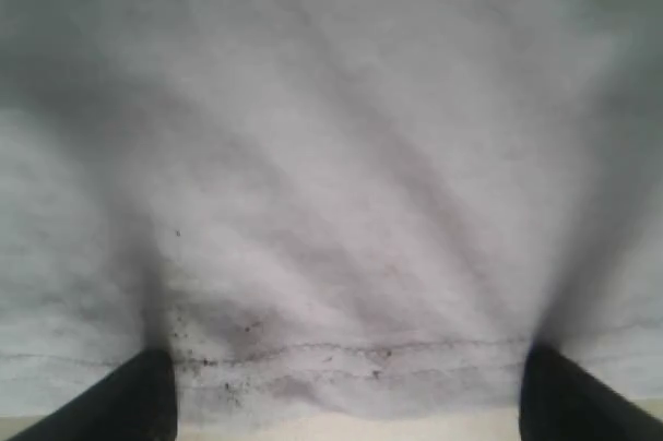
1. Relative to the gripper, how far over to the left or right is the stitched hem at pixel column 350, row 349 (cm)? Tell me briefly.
My estimate is 0.1 cm to the right.
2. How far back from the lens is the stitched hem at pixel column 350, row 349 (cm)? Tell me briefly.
Its depth is about 12.1 cm.
